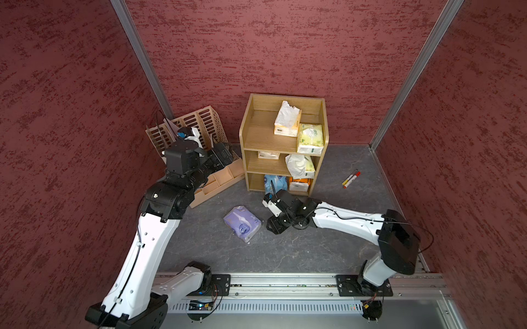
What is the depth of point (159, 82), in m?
0.954
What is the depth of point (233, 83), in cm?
95.7
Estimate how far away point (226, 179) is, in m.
1.027
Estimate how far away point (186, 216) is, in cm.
93.5
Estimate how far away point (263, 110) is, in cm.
92.3
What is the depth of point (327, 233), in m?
0.887
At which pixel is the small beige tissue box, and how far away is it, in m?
(269, 155), 0.907 m
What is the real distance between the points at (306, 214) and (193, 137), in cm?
38.8
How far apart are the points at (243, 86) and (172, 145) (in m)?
0.632
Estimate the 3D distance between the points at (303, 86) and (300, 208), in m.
0.624
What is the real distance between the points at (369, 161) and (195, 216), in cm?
100.4
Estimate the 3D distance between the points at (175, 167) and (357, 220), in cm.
45.0
